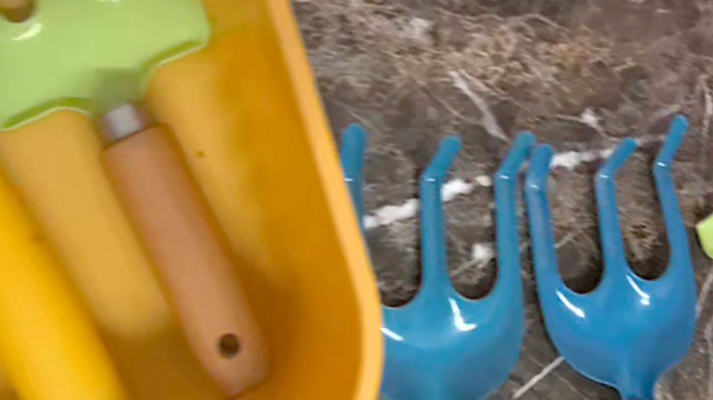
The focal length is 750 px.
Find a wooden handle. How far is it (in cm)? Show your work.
Pixel: (150, 173)
Edge pixels: (131, 133), (251, 386)
Apparent size = sqrt((251 - 131)**2 + (386 - 133)**2) = 280 px
Actual size ~ 7.8 cm
Depth = focal length * actual size / apparent size = 750 * 7.8 / 280 = 20.9 cm
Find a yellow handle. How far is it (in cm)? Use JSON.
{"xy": [17, 285], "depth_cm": 20.6}
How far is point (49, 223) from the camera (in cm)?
22.6
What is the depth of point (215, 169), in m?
0.246
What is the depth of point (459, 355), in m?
0.272
